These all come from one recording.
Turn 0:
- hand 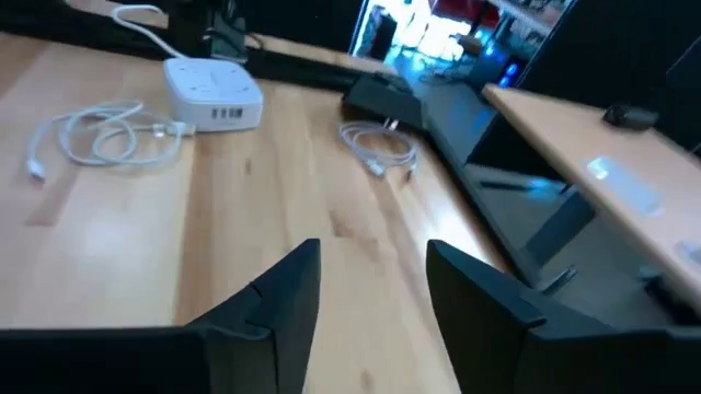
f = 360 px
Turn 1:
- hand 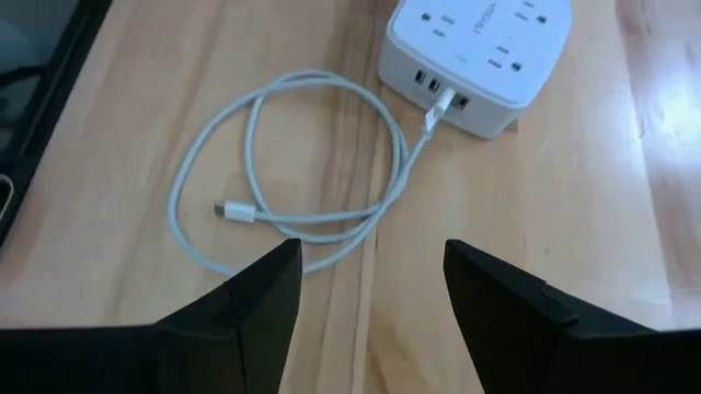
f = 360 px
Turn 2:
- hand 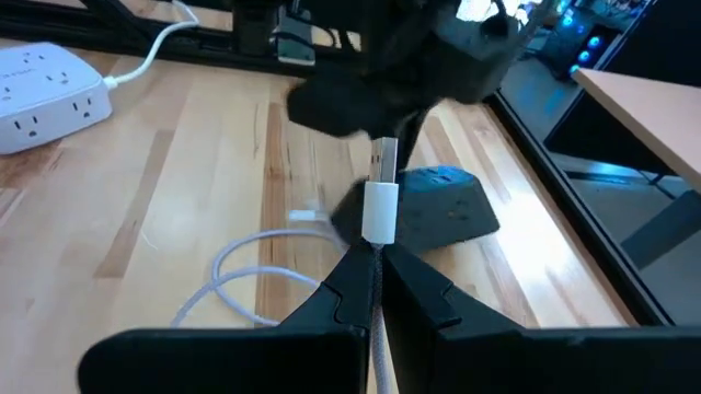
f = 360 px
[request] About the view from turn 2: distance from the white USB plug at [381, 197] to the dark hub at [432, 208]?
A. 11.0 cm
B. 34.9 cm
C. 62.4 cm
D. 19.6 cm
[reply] D
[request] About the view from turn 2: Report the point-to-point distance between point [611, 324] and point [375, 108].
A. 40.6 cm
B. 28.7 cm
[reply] B
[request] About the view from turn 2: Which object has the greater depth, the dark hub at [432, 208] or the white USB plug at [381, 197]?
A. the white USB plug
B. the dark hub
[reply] B
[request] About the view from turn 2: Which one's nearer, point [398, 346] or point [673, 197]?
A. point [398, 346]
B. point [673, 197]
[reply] A
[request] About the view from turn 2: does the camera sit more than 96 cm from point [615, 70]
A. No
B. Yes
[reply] B
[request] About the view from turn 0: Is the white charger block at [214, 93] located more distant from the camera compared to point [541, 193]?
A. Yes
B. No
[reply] B
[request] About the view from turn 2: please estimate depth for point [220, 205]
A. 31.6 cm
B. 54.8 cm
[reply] A
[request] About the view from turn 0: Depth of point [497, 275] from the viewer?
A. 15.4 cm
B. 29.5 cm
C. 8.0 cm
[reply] C
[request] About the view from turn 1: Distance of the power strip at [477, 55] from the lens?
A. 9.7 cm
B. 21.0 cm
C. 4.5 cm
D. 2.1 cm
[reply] B
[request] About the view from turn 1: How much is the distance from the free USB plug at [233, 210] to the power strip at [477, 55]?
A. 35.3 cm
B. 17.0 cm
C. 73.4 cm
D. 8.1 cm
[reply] B
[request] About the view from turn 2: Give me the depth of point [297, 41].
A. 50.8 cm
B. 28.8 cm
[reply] A
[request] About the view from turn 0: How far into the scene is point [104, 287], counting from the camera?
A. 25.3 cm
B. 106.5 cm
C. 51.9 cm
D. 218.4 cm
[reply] A
